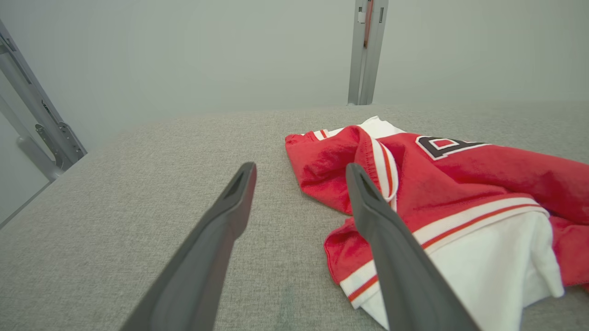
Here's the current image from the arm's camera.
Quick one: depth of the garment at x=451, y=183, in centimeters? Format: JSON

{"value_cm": 16.6}

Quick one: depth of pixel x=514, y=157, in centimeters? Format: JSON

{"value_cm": 17.1}

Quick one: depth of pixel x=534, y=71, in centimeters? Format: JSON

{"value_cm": 64.6}

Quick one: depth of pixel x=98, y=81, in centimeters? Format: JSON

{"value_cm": 66.4}

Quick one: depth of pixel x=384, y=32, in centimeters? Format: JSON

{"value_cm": 59.3}

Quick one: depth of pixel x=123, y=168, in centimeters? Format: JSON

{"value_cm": 28.7}

